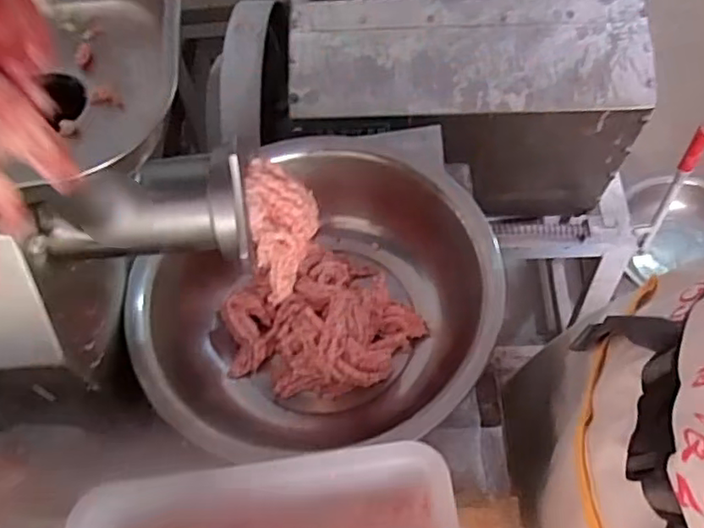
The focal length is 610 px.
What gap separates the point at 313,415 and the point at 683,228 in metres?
1.278

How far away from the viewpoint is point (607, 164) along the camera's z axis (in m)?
1.004

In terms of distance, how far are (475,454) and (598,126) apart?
0.548 metres

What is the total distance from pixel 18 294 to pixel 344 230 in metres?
0.374

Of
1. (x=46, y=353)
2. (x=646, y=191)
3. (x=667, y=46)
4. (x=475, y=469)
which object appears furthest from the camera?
(x=667, y=46)

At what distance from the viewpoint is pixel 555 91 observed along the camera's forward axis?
2.877ft

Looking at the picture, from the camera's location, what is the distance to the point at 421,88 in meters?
0.882

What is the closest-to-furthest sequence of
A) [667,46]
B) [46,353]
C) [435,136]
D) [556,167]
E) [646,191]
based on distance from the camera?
1. [46,353]
2. [435,136]
3. [556,167]
4. [646,191]
5. [667,46]

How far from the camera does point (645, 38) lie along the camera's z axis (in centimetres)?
88.6

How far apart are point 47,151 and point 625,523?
39.5 centimetres

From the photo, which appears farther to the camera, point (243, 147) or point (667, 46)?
point (667, 46)

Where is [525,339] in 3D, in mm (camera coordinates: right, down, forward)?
(460, 201, 1618)

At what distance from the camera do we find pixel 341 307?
63.3 cm

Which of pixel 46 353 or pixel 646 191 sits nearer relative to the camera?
pixel 46 353

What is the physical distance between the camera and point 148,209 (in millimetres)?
468

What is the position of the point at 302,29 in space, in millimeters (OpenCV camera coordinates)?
(-71, -340, 892)

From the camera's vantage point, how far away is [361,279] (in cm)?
73.7

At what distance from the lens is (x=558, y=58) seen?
2.889 ft

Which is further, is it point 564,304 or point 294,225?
point 564,304

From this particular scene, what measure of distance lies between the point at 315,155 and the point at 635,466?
47.6cm

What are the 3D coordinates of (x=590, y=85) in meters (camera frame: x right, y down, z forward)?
(0.343, -0.257, 0.874)

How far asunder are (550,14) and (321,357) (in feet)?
2.049

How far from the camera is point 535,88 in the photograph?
87.7 cm
